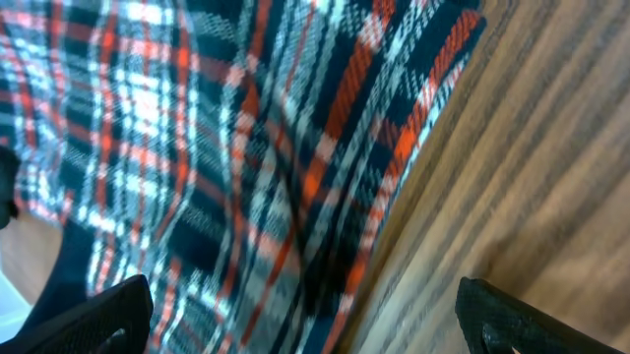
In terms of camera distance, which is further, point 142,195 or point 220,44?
point 142,195

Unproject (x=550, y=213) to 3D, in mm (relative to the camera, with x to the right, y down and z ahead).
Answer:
(66, 10, 87)

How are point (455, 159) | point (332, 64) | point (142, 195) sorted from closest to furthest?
point (332, 64) < point (455, 159) < point (142, 195)

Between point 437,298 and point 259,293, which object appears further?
point 437,298

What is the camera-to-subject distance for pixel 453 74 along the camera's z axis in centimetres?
7.4

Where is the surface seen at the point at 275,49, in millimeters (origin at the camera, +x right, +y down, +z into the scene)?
(-10, -34, 87)

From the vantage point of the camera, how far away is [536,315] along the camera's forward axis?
7.0cm

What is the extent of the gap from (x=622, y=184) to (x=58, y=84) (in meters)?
0.196

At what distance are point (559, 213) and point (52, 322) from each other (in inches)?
4.83

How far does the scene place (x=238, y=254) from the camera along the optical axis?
0.305ft

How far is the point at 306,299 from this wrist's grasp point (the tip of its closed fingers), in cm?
0.6

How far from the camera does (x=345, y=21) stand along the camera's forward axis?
6.8 cm

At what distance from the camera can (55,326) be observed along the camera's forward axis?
6.1 centimetres

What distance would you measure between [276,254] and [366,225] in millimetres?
25

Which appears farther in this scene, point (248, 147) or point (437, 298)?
point (437, 298)

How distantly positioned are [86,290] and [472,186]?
182 millimetres

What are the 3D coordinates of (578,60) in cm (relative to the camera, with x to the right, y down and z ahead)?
(6.6, -2.9, 7.8)

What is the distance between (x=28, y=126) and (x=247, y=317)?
15.9cm

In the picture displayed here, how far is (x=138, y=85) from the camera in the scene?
11.1 centimetres

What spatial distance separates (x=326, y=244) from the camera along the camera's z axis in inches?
3.51

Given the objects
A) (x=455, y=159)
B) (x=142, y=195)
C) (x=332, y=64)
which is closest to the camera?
(x=332, y=64)

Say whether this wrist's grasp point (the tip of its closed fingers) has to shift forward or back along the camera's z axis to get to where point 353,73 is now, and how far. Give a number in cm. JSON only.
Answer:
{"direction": "back", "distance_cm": 2.5}

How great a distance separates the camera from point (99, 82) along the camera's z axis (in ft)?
0.387

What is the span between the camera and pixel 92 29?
116 millimetres

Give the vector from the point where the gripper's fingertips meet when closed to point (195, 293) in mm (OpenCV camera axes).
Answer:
(-39, 5, 12)

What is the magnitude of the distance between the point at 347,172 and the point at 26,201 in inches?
8.32

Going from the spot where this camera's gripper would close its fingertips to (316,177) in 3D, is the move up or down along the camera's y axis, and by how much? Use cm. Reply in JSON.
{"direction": "up", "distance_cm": 3.4}
